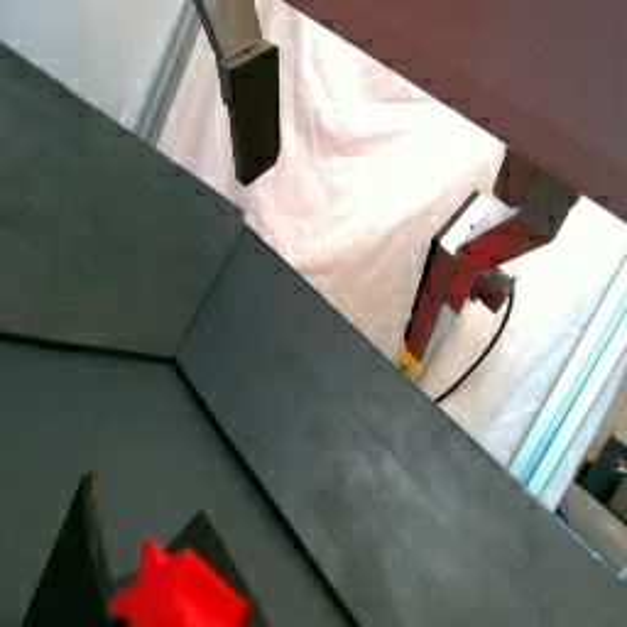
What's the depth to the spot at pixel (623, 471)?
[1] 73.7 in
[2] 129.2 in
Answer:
[2]
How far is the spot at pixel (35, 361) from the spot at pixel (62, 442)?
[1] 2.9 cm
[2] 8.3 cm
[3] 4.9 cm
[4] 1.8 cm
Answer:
[2]
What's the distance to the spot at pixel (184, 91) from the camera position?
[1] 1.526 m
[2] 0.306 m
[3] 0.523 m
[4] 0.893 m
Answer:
[4]
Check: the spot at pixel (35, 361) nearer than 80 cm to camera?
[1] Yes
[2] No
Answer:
[1]
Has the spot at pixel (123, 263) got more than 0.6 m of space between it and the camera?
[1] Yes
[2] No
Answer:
[2]
